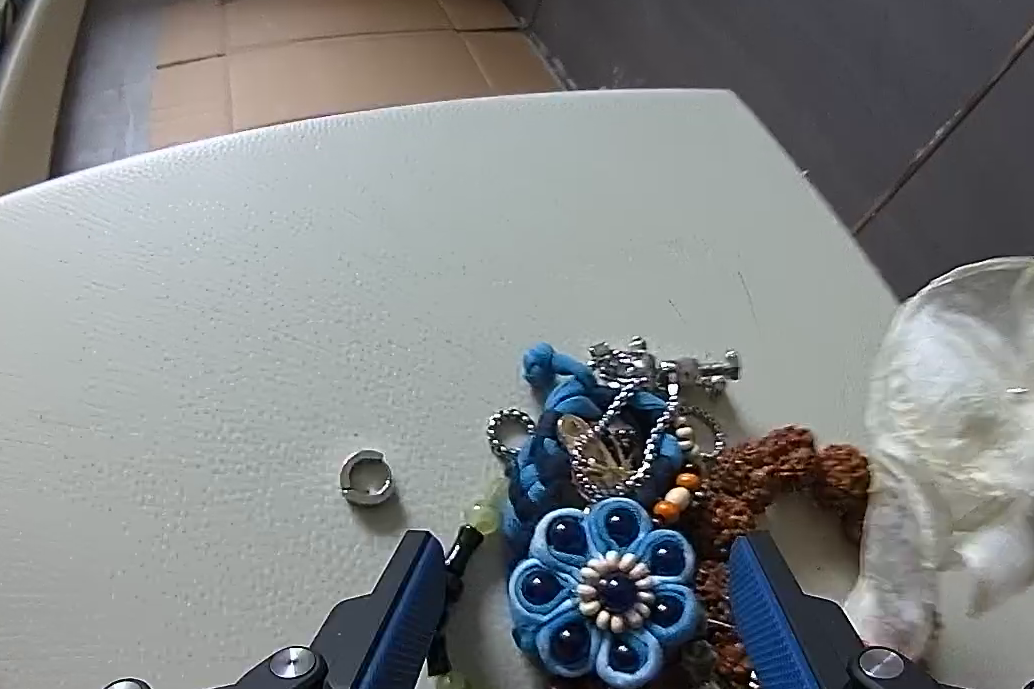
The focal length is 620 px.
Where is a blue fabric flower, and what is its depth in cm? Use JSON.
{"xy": [603, 596], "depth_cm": 11.5}
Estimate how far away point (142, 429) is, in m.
0.120
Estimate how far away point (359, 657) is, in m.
0.079
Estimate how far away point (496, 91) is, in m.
0.919
